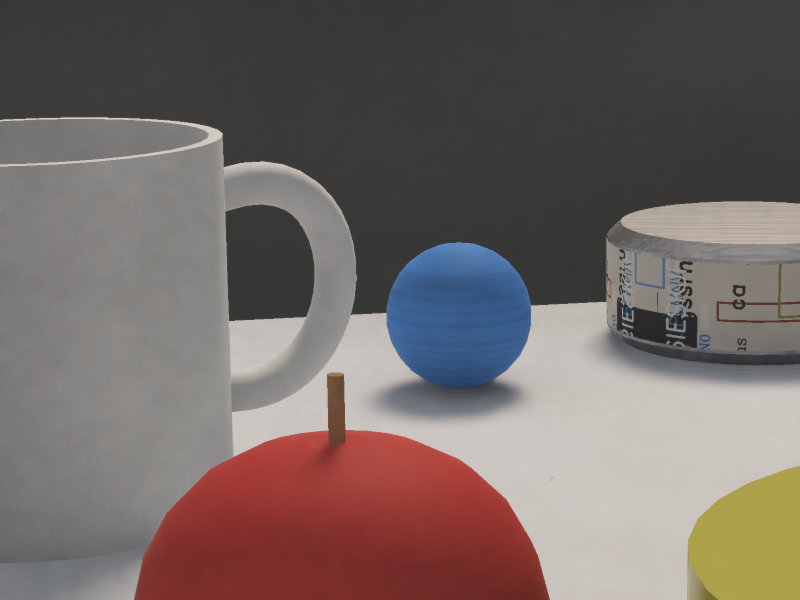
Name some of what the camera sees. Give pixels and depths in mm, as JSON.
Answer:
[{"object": "ball", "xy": [458, 315], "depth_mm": 542}]

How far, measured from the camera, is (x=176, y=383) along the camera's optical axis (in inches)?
17.10

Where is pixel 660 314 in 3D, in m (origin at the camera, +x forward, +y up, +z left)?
(0.589, -0.004, -0.075)

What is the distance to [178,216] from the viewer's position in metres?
0.43

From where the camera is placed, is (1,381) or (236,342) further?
(236,342)

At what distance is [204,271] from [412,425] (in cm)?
10.5

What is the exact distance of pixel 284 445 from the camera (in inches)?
11.84

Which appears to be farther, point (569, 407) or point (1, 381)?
point (569, 407)

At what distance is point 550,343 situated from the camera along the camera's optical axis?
61.6 centimetres

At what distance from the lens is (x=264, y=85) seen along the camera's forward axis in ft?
3.05

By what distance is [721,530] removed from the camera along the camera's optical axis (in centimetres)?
28.6

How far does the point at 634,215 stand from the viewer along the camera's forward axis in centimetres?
62.9

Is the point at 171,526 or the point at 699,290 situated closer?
the point at 171,526

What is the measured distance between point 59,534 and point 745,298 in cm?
23.1

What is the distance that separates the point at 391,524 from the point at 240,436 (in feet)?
0.79

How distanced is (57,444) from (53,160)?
0.09 m

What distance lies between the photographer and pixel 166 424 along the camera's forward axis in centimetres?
43.3

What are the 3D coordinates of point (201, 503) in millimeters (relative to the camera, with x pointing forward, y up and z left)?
(293, -29, 28)
